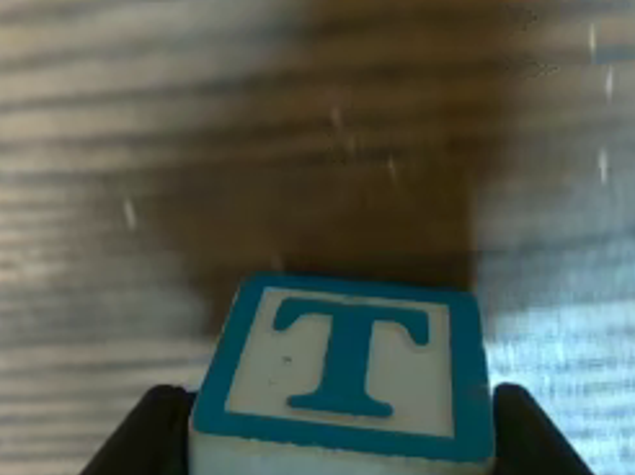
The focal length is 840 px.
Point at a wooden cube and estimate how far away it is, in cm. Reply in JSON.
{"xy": [344, 437], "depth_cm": 7.9}
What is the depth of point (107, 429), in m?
0.121
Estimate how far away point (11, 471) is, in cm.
12.6
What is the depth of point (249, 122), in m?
0.102
